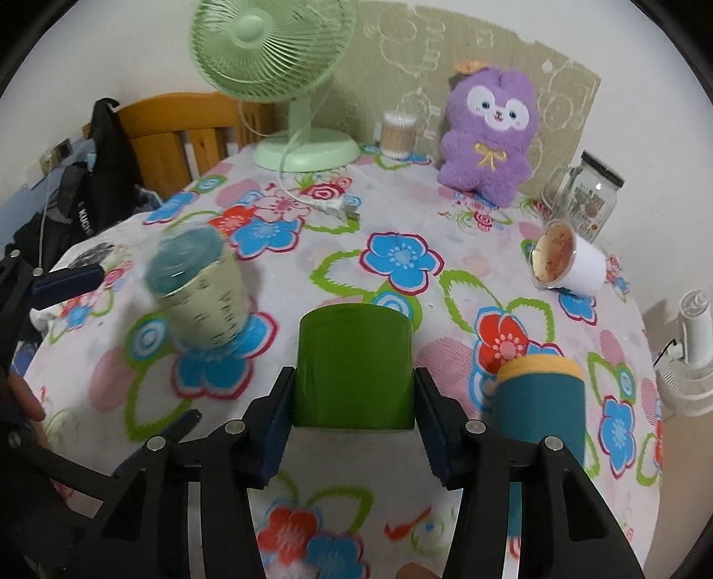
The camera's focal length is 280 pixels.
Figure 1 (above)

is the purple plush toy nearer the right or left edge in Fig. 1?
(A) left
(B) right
B
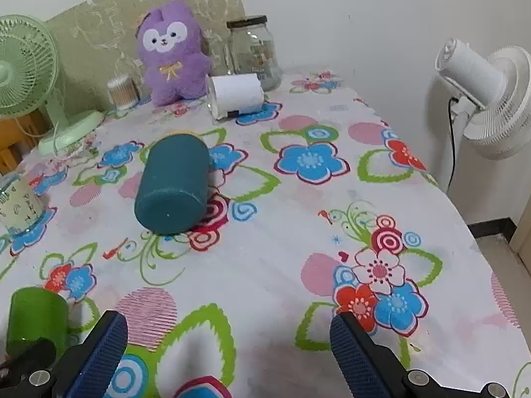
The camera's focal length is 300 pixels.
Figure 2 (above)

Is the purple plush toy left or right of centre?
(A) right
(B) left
B
